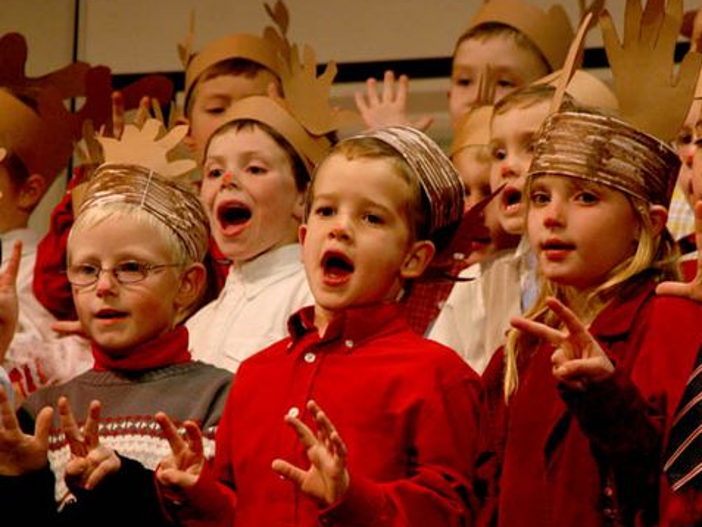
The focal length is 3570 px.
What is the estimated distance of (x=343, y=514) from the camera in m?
5.29

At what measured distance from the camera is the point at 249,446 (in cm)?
594

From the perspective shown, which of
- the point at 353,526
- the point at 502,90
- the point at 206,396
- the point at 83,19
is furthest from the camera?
the point at 83,19

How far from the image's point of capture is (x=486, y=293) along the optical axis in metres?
7.15

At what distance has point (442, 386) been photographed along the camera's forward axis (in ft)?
18.8

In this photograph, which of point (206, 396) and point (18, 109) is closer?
point (206, 396)

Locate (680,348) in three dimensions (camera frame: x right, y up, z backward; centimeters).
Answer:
(51, -13, -549)

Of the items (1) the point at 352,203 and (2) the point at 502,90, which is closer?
(1) the point at 352,203

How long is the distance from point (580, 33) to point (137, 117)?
1.98 meters

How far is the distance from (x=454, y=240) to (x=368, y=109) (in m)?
2.18

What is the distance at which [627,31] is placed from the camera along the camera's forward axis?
20.1ft

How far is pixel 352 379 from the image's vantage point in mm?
5809

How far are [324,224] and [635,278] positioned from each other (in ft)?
2.00

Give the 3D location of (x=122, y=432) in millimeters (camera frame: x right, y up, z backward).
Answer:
(-416, -308, -6516)

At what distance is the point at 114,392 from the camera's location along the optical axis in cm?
665

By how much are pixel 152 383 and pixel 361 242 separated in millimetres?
773

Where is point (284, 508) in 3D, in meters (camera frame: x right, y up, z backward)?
(-0.11, -0.39, -5.74)

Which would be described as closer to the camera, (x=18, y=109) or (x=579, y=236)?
(x=579, y=236)

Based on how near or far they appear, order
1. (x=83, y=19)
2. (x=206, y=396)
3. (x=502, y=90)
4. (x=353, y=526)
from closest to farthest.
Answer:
(x=353, y=526), (x=206, y=396), (x=502, y=90), (x=83, y=19)

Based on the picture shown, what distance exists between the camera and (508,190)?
23.4ft

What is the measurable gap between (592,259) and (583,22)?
726 mm

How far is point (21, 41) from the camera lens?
908 cm

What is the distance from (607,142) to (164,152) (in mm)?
1586
